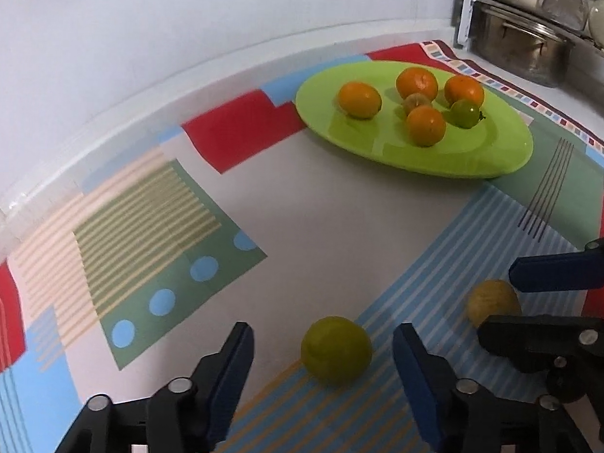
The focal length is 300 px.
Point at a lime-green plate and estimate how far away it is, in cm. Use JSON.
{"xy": [489, 150], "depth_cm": 20.2}
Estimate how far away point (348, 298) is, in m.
0.143
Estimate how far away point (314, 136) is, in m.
0.224
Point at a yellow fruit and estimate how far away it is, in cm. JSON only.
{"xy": [491, 296], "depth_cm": 11.6}
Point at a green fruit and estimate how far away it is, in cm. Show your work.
Pixel: (335, 351)
Edge pixels: (317, 379), (354, 323)
Apparent size = √((354 − 317)² + (379 − 323)²) = 67 px
Real size ≈ 2.6 cm
Distance = focal length × real size ÷ apparent size = 300 × 2.6 ÷ 67 = 11.6 cm
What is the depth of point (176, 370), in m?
0.122
